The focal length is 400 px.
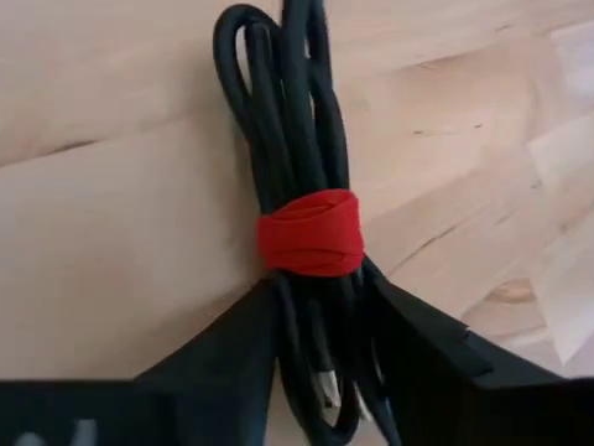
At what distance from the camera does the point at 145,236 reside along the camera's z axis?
0.288 ft

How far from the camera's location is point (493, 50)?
16.3 centimetres

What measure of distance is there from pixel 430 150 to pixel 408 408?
0.09 m

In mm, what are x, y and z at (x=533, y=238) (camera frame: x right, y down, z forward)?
(94, 6, 160)

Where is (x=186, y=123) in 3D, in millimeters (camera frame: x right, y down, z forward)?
(-27, -24, 96)

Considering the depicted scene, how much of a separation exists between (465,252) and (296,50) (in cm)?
9.1

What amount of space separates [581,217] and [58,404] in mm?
208

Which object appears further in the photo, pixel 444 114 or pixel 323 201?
pixel 444 114

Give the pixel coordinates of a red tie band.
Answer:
(311, 233)

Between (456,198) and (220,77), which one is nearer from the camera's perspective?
(220,77)

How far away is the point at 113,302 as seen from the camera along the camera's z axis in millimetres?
83

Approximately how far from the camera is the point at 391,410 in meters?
0.09

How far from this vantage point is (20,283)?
7.5cm

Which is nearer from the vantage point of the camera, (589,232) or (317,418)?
(317,418)

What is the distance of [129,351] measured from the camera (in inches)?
3.27

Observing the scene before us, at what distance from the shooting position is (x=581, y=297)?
0.563ft

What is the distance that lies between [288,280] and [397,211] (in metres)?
0.05

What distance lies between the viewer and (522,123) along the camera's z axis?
167 millimetres

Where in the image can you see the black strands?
[317,341]
